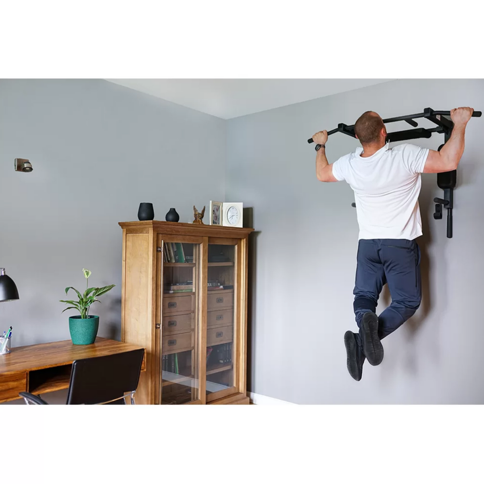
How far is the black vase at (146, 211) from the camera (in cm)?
328.1
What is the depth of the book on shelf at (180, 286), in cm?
349.2
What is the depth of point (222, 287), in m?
3.88
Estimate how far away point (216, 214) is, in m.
3.99
